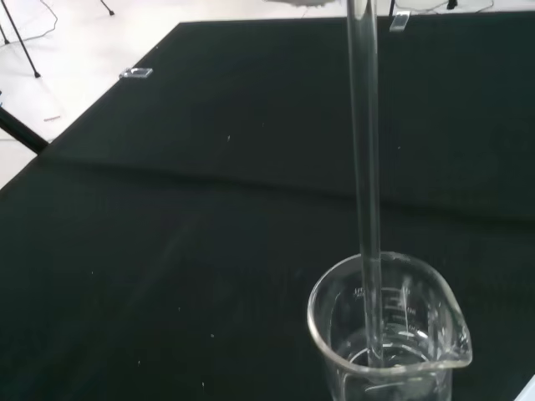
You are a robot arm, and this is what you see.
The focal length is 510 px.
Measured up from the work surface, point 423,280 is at 3 inches.
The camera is 12 inches above the work surface.
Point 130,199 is 0 inches above the work surface.
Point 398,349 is 1 inch above the work surface.
